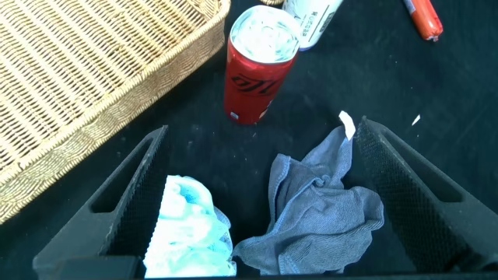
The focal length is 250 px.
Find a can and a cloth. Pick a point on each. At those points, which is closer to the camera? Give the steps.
Can: pixel (257, 66), depth ≈ 19.0 cm
Cloth: pixel (319, 210), depth ≈ 26.0 cm
Comparison: 19.0 < 26.0
Answer: can
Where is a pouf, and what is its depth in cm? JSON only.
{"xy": [187, 233], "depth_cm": 19.6}
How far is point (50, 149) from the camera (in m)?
0.226
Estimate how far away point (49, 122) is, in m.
0.285
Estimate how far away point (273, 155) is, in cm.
31.5
